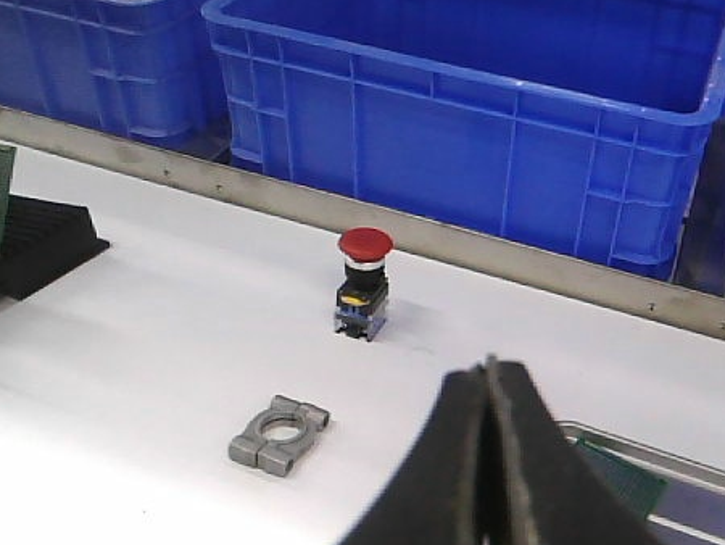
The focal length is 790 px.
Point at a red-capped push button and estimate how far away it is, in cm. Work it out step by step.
Position in the image: (364, 244)
Endpoints: (339, 245), (392, 245)
Size in the image = 392 - 339 = 53 px
Physical size ≈ 3.7 cm
Depth = focal length * physical size / size in the image = 790 * 3.7 / 53 = 55.2 cm
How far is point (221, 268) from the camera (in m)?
0.65
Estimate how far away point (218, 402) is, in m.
0.51
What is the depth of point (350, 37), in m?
0.90
